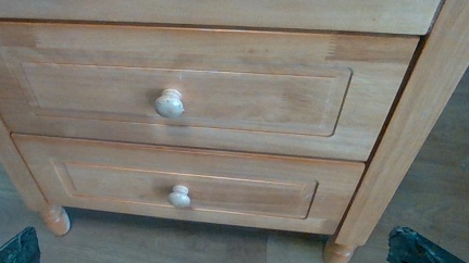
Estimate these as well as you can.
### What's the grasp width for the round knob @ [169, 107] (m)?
~0.023 m.

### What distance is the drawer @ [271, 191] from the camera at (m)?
~0.473 m.

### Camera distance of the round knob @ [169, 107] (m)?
~0.369 m.

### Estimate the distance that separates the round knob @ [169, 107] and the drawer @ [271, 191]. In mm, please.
~174 mm.

